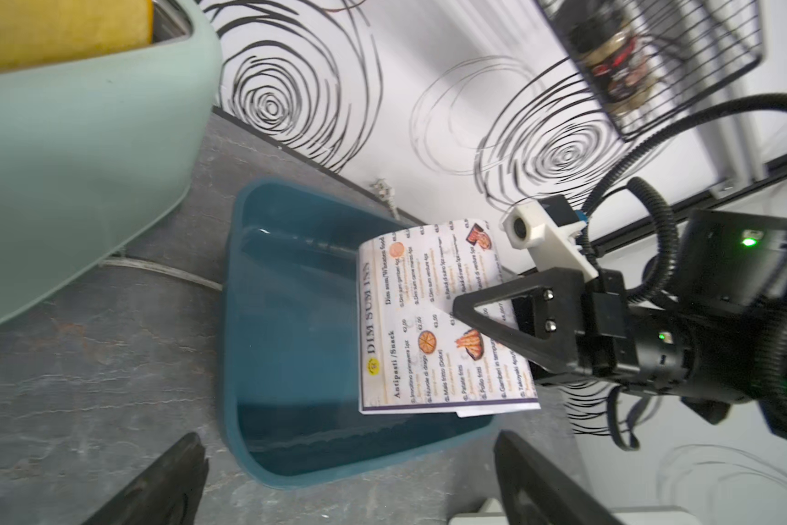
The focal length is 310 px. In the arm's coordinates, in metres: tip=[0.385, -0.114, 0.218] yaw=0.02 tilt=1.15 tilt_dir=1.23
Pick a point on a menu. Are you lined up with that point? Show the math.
Menu: at (432, 366)
Where the gripper would land, going straight down: (179, 456)
Error right in the picture ≈ 0.127 m
Error up in the picture ≈ 0.052 m
Picture right, in the arm's axes = (cos(yaw), sin(yaw)) = (cos(0.02), sin(0.02)) = (1.000, 0.020)
Picture up, in the arm's axes = (-sin(yaw), cos(yaw)) = (-0.020, 1.000)
Move = error right · picture right + error up · picture up = 0.127 · (1.000, 0.020) + 0.052 · (-0.020, 1.000) = (0.126, 0.055) m
Target = tip + move = (0.385, -0.114) + (0.126, 0.055) = (0.511, -0.059) m
Distance to move = √(0.126² + 0.055²) = 0.137 m
Lined up (within 0.02 m)? 0.137 ≥ 0.02, so no
